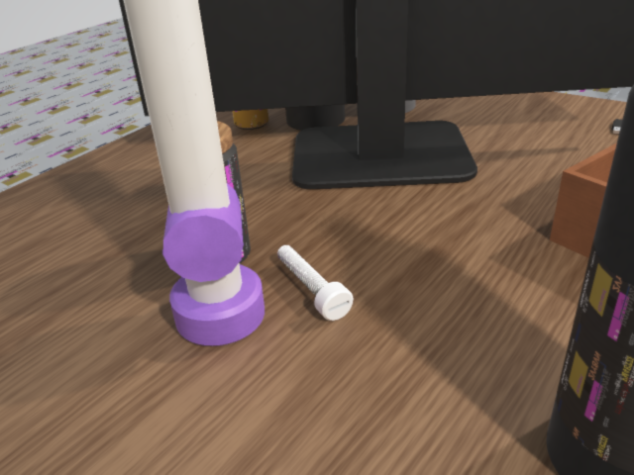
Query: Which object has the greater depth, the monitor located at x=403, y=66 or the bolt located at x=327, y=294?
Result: the monitor
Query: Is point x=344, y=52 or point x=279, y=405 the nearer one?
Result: point x=279, y=405
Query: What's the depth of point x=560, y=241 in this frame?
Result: ~57.7 cm
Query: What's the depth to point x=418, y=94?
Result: ~71.7 cm
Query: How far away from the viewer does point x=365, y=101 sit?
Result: ~69.5 cm
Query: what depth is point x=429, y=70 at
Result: ~70.1 cm
